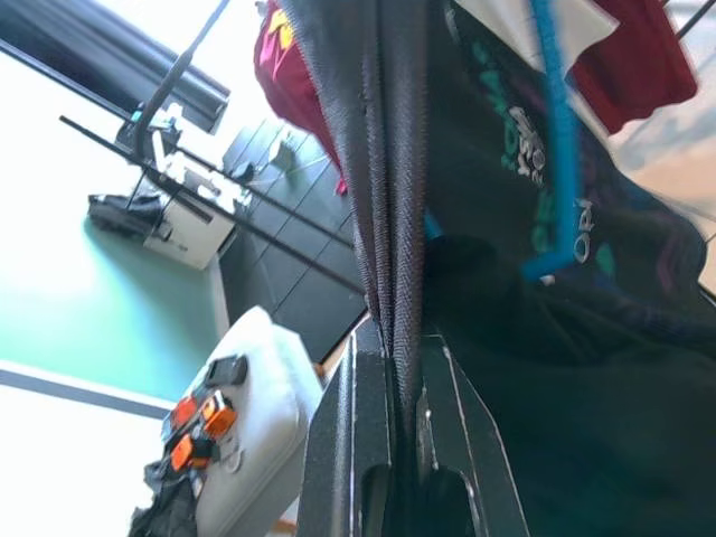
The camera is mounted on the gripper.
Operator: quick q: point (427, 371) under 4 inches from the cam? True or false?
Robot: true
Operator: Which would the camera see as farther away: point (656, 63) or point (423, 459)?
Robot: point (656, 63)
Operator: what is distance of point (474, 501) to the camera
I need it in inches. Number only.
Robot: 2.4
Operator: Tell me the distance between point (254, 340) and point (656, 63). I need it in inches. Number only.
Robot: 43.0
Operator: need distance point (455, 364) to point (427, 371)
I need it in inches. Number only.
Robot: 0.2
Operator: How far from point (507, 509) is point (423, 459), in inches? Number only.
Robot: 0.5
